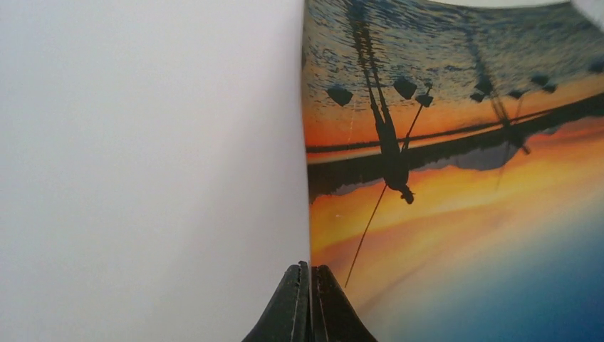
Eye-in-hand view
1. is point (318, 288) further away than 0.06 m from cam
Yes or no?
Yes
2. how far between point (511, 87) and point (293, 291)
About 0.262 m
3. Note to self: check how much farther point (511, 87) is from the camera than point (293, 291).
About 0.174 m
4. delta depth point (577, 30) vs point (7, 214)?
About 0.070 m
5. How far is point (8, 141) from where the picture was taken?
About 0.205 m
6. the depth at point (565, 51)?
About 0.265 m
7. Can you measure point (7, 214) to point (565, 51)?
About 0.445 m
8. What is the direct line distance between point (318, 288) and point (8, 141)?
About 0.244 m
